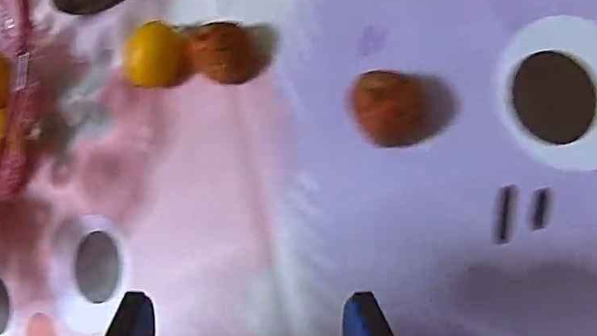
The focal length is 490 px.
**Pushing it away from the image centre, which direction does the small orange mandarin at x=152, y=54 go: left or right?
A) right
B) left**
B

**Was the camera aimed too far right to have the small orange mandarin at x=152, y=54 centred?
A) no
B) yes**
B

